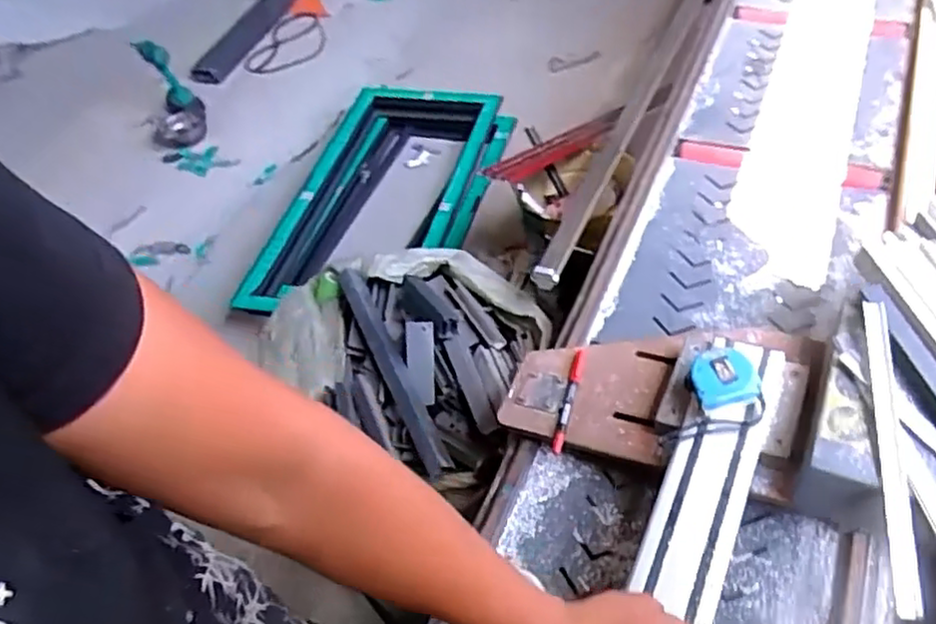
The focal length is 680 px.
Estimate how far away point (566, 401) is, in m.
0.759
